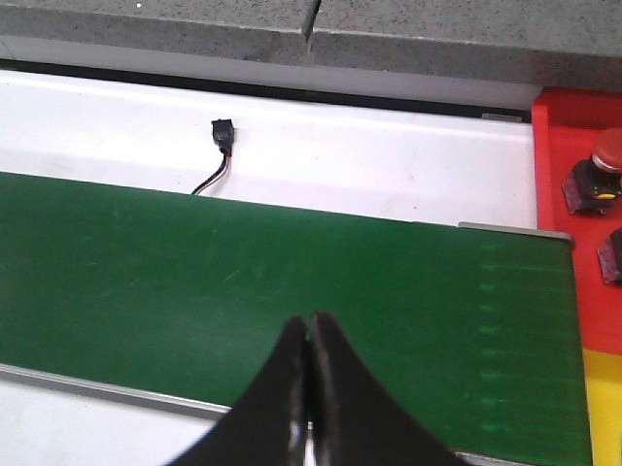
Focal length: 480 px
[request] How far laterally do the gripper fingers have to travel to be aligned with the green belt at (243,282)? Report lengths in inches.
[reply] left 2 inches
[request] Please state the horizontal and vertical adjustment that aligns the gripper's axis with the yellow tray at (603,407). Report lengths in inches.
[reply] right 8 inches; down 7 inches
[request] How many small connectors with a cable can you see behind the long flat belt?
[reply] One
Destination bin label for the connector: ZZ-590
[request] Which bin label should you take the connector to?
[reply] The connector should go to the bin labelled ZZ-590.
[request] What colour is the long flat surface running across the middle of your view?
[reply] Dark green
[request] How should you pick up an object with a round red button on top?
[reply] Grip it by the sides of its dark base so you don't press the button.
